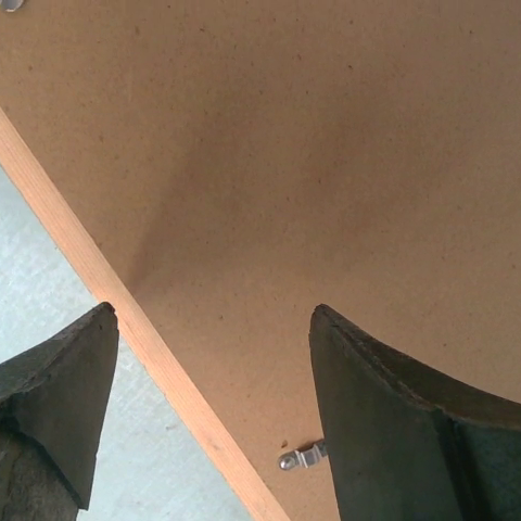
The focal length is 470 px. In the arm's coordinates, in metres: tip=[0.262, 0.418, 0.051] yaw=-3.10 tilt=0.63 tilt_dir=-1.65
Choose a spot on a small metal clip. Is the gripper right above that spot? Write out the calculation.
Small metal clip: pixel (301, 458)
Spot straight below the gripper: (208, 293)
Offset right in the picture ≈ 0.039 m
Offset up in the picture ≈ -0.076 m
Picture right, in the arm's axes = (cos(yaw), sin(yaw)) = (cos(-3.10), sin(-3.10)) = (-0.999, -0.042)
Picture up, in the arm's axes = (-sin(yaw), cos(yaw)) = (0.042, -0.999)
Move = offset right · picture right + offset up · picture up = 0.039 · (-0.999, -0.042) + (-0.076) · (0.042, -0.999) = (-0.042, 0.074) m
New position = tip + move = (0.262, 0.418) + (-0.042, 0.074) = (0.220, 0.492) m
Distance to move = √((-0.042)² + 0.074²) = 0.085 m
Lined up (within 0.02 m)? 0.085 ≥ 0.02, so no
